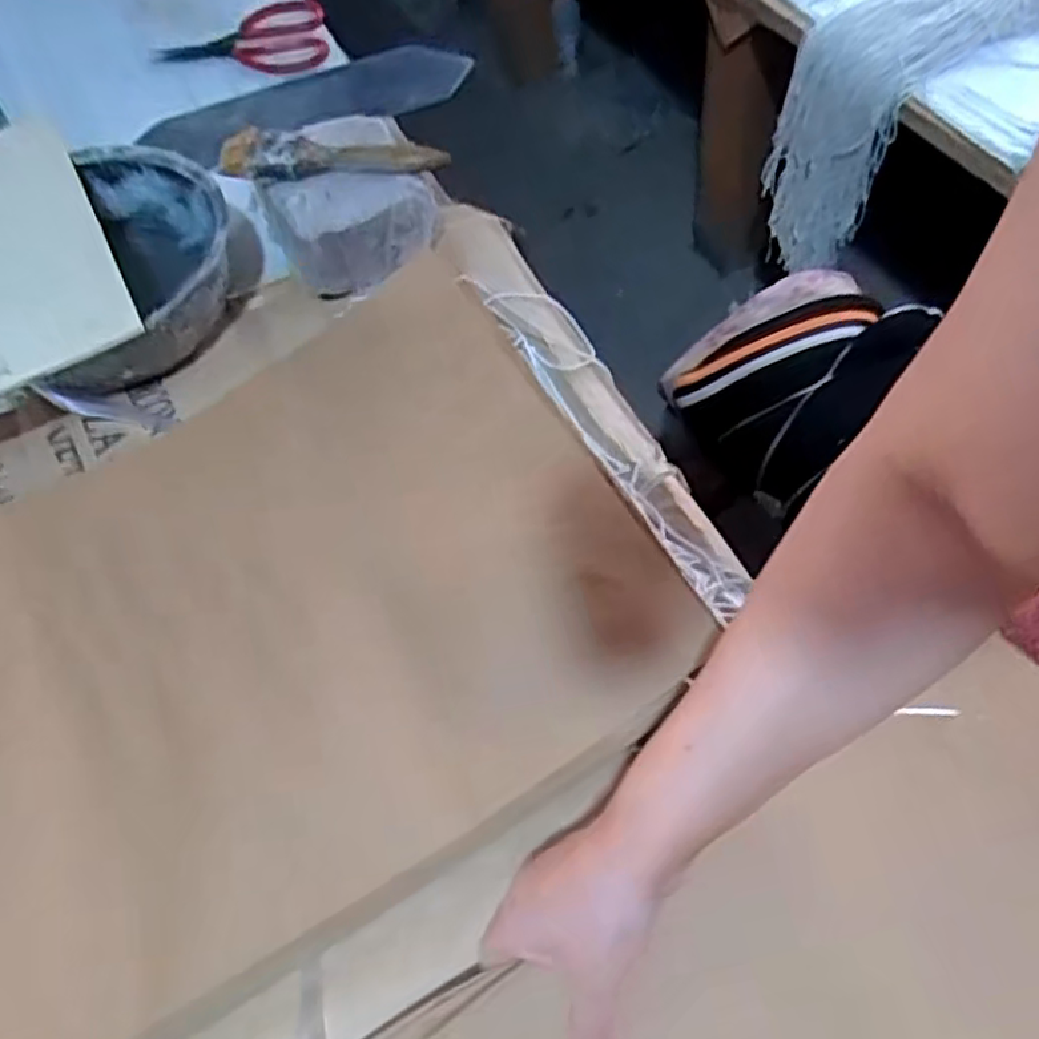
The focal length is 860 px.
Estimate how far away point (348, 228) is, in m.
0.68
